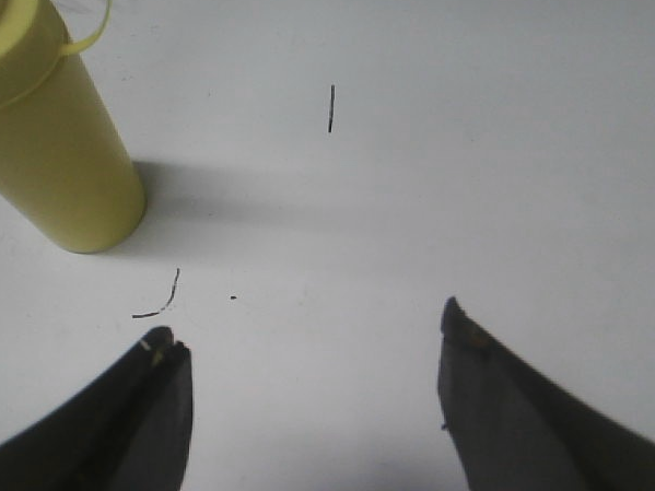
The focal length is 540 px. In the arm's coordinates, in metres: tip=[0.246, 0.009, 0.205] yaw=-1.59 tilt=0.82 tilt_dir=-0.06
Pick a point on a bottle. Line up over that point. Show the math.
Bottle: at (36, 132)
Where the gripper would land: (302, 434)
Error right in the picture: about -0.102 m
Error up in the picture: about 0.100 m
Picture right, in the arm's axes = (cos(yaw), sin(yaw)) = (cos(-1.59), sin(-1.59)) = (-0.019, -1.000)
Picture up, in the arm's axes = (-sin(yaw), cos(yaw)) = (1.000, -0.019)
Move = error right * picture right + error up * picture up = -0.102 * (-0.019, -1.000) + 0.100 * (1.000, -0.019) = (0.102, 0.100) m
Target = tip + move = (0.246, 0.009) + (0.102, 0.100) = (0.348, 0.109) m
Distance to move = sqrt(0.102^2 + 0.100^2) = 0.143 m
Lined up before the move (within 0.02 m)? 0.143 >= 0.02, so no
